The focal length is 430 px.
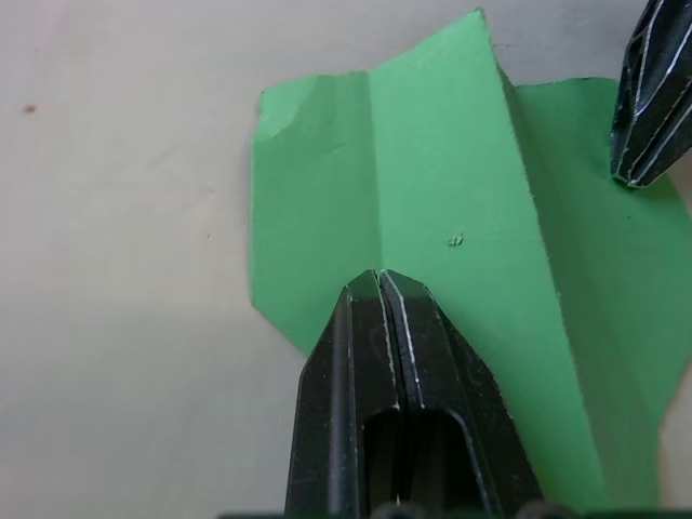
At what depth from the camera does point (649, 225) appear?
0.120 m

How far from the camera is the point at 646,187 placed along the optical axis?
4.92 inches

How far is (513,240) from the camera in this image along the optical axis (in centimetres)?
9.0

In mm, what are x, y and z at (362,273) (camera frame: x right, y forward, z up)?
(4, 96, -3)

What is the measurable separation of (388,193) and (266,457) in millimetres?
72

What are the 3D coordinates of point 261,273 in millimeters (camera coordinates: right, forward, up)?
(-22, 109, -4)

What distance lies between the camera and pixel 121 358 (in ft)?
0.341

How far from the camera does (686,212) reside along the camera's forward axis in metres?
0.122

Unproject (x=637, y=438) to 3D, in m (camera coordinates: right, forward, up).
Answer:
(0.063, 0.090, -0.039)

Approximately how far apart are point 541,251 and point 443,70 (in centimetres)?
6.3

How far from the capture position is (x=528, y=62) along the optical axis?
0.498 ft

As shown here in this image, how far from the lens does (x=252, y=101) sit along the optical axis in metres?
0.142

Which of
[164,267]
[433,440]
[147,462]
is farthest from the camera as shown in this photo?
[164,267]

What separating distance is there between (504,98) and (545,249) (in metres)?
0.043

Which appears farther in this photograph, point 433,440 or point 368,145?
point 368,145

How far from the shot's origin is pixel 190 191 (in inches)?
4.95

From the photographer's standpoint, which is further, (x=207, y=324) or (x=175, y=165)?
(x=175, y=165)

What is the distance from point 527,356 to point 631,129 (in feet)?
0.253

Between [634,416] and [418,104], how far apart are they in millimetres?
93

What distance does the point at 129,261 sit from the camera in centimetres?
11.6

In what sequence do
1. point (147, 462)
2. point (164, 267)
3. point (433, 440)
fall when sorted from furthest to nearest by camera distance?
point (164, 267)
point (147, 462)
point (433, 440)

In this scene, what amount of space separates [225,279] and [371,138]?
0.187 feet

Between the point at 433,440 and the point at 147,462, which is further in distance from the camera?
the point at 147,462
